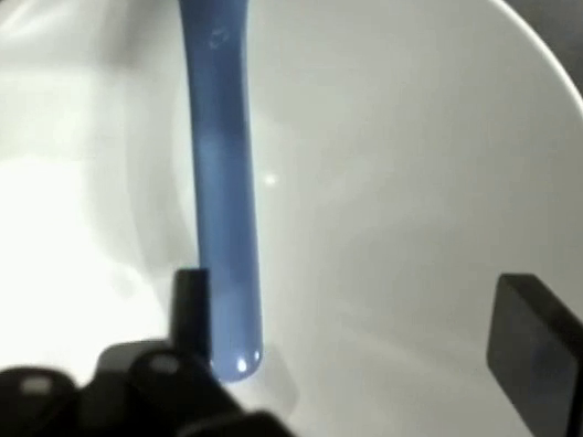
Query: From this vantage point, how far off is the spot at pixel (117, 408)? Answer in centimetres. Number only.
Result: 11.8
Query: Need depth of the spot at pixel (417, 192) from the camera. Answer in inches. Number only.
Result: 9.9
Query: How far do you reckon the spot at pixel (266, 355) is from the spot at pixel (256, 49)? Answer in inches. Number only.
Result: 3.9
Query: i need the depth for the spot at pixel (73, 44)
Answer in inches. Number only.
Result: 7.8
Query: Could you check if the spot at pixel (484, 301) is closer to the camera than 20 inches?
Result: Yep.
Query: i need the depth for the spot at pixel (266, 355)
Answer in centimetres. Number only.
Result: 26.2
